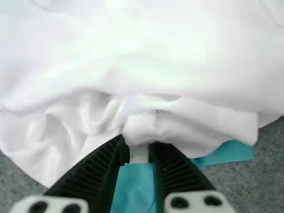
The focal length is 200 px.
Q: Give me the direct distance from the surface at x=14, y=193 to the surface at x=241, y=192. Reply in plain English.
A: It comes to 226 mm.
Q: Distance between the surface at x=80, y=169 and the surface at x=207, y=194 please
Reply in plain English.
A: It comes to 56 mm.
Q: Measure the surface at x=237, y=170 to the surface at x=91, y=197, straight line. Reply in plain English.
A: It comes to 162 mm.
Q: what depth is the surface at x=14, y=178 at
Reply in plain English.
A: The depth is 199 mm.
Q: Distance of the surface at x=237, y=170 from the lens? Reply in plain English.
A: Its depth is about 193 mm.
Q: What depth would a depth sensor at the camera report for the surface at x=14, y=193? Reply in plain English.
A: It's about 203 mm away.
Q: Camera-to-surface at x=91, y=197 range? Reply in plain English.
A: The camera is 81 mm from the surface at x=91, y=197.
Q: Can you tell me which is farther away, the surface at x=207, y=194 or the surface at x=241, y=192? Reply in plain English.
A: The surface at x=241, y=192.
